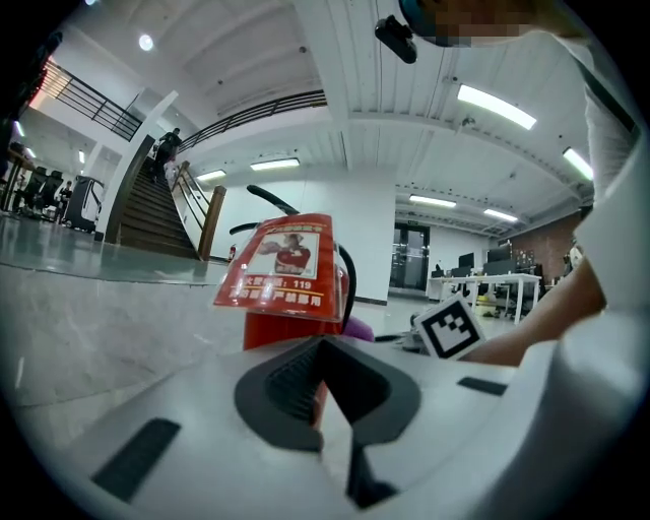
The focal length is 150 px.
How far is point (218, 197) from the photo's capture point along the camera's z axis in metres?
2.067

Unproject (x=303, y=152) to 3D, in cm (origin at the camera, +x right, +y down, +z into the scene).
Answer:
(-45.3, -223.6, 279.8)

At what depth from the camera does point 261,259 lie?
4.63 inches

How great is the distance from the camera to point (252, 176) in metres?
3.518

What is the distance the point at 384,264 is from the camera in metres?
2.653

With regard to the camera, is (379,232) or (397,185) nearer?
(379,232)

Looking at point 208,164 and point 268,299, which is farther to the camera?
point 208,164

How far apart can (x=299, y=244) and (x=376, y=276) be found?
2701mm

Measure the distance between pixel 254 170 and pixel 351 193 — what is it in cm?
269.4

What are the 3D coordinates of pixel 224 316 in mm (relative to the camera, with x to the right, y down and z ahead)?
(-388, 219, 516)

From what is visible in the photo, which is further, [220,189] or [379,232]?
[379,232]

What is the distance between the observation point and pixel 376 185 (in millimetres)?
2848

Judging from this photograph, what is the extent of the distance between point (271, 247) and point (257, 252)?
0.013 metres

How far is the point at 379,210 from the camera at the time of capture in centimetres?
278.8

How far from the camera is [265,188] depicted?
3.372 meters

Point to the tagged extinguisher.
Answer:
(271,328)

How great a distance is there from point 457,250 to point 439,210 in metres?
1.707

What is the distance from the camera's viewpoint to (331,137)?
2313 mm
